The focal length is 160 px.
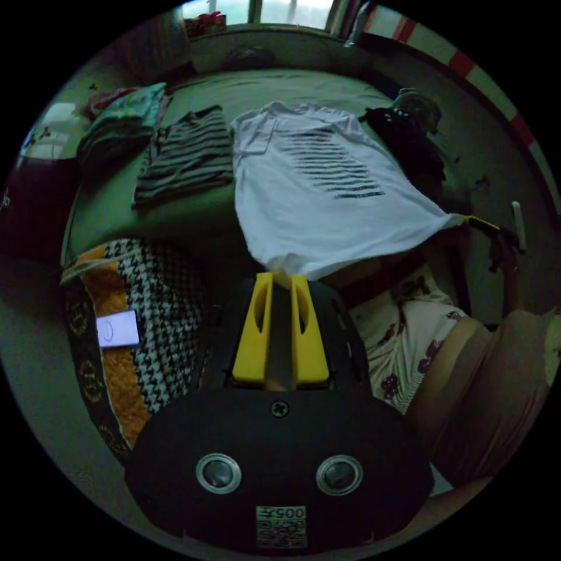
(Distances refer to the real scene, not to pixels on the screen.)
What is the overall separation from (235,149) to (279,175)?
0.487ft

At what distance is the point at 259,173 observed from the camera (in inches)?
13.48

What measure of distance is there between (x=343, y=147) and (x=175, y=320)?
711mm

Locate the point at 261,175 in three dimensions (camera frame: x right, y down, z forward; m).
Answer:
(-0.050, -0.263, 0.341)

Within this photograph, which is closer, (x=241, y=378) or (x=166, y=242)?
(x=241, y=378)

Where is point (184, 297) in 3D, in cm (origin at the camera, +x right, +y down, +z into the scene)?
(-31.0, 3.9, 46.4)

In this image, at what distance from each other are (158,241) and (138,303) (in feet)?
0.602

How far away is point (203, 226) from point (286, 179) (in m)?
0.232

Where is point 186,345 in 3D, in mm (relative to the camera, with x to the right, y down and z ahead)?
(-267, 167, 391)

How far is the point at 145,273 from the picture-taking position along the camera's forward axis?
1.015 feet

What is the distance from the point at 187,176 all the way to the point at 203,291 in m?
0.391

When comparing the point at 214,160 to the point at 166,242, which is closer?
the point at 214,160

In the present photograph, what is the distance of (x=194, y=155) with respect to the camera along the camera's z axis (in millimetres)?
309

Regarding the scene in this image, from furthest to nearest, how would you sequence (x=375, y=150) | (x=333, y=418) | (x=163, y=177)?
(x=375, y=150) → (x=163, y=177) → (x=333, y=418)

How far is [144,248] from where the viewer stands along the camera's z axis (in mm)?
325

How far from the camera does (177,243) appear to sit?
0.404m

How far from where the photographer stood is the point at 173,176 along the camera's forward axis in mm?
294

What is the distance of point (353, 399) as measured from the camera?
0.048 m

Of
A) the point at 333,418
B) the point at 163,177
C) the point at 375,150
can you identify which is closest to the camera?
the point at 333,418

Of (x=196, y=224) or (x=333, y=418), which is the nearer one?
(x=333, y=418)

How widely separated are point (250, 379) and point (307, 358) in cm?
2.6

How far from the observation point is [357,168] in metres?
0.371

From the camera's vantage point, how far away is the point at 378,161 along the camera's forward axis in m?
0.382
